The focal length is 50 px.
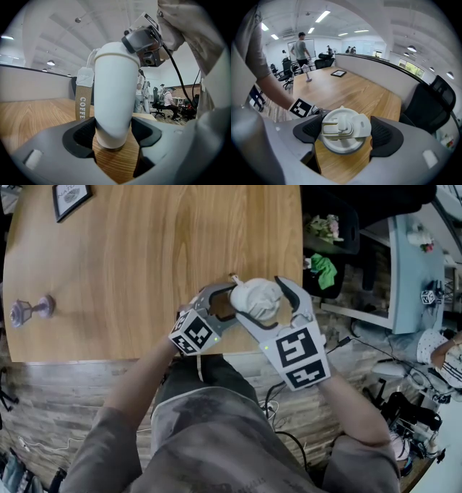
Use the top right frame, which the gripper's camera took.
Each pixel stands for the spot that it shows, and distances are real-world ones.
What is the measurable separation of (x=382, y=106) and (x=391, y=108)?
8.5cm

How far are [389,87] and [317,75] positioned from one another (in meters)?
0.905

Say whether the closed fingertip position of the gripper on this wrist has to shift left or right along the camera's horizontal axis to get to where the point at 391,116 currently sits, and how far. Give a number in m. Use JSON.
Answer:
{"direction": "right", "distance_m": 0.321}

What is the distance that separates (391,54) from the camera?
3901 mm

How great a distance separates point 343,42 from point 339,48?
83.0 centimetres

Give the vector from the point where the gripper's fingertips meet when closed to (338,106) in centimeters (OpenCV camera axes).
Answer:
(-4.3, 5.2, 23.7)

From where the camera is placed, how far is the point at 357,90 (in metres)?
0.489

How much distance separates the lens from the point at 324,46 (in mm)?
4490

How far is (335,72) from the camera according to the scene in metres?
0.750

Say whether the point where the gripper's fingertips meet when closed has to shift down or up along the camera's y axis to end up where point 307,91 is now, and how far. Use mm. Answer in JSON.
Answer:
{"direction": "up", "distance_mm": 44}

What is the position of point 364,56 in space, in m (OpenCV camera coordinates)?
(0.246, -0.441, 0.632)

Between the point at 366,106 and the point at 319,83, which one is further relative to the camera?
the point at 319,83

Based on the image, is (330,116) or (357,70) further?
(357,70)

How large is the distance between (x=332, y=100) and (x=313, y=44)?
300.4 centimetres

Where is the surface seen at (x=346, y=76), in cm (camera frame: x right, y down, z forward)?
(0.8, -18.9, 70.7)

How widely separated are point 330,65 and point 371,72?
1.048m

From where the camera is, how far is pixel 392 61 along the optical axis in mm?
4169

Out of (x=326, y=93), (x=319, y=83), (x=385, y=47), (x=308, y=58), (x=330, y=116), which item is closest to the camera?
(x=330, y=116)

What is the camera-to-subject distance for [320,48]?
438.1cm

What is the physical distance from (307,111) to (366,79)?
70.9 centimetres

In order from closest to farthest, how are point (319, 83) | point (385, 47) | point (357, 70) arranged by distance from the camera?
point (319, 83) < point (357, 70) < point (385, 47)

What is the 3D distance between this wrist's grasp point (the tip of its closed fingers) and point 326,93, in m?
0.360

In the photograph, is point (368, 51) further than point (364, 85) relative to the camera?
Yes

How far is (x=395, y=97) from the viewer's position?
0.441m

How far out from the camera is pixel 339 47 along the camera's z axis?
540.8cm

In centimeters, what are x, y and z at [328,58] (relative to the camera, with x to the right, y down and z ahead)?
(-38.9, -72.0, 107.9)

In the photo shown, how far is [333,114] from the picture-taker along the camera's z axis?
0.092 metres
